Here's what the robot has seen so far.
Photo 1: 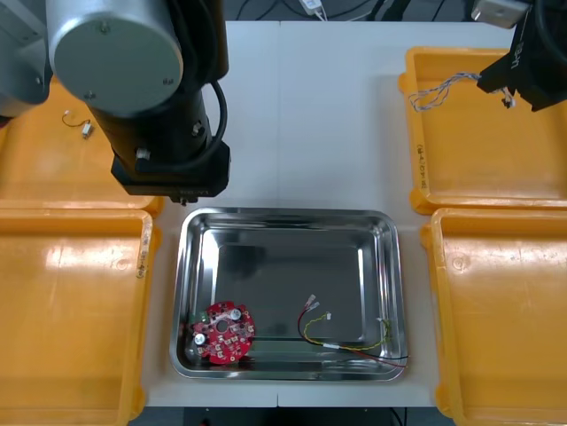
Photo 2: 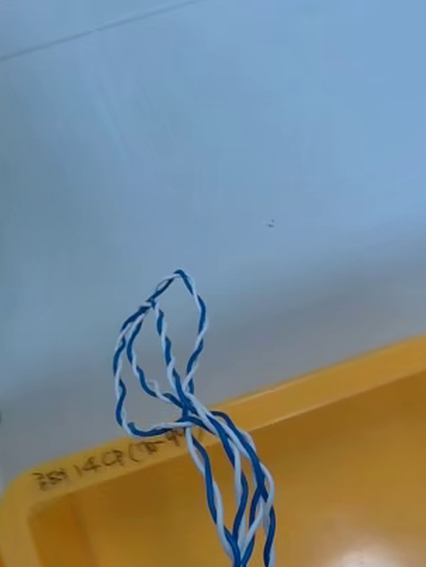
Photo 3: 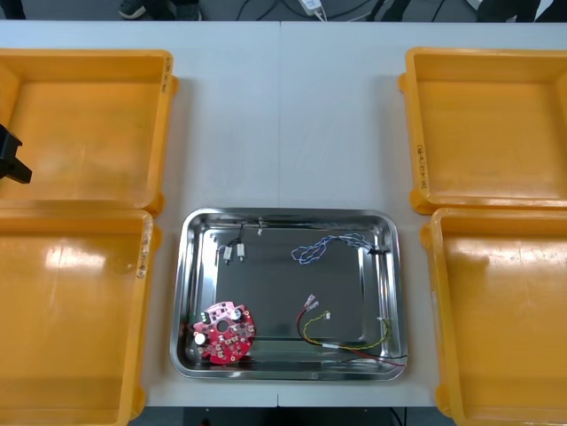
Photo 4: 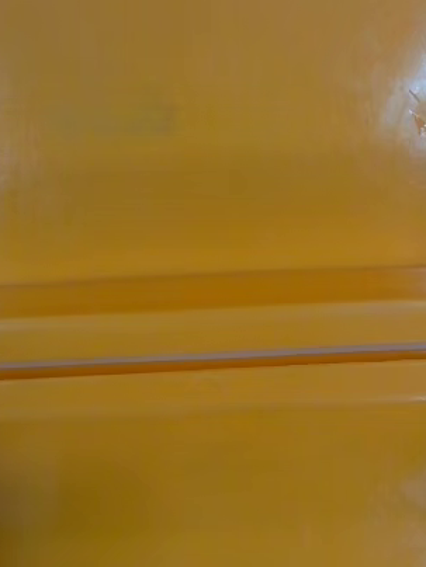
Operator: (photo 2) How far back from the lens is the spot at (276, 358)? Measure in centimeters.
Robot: 32.1cm
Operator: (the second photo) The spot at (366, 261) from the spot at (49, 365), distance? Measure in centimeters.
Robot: 19.3cm
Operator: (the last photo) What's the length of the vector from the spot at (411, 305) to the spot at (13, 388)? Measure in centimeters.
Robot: 13.3cm
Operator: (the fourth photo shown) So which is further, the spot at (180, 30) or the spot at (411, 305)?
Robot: The spot at (180, 30)
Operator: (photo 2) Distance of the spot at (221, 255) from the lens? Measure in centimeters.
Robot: 32.8cm
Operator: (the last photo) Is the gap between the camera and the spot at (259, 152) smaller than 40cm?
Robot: Yes
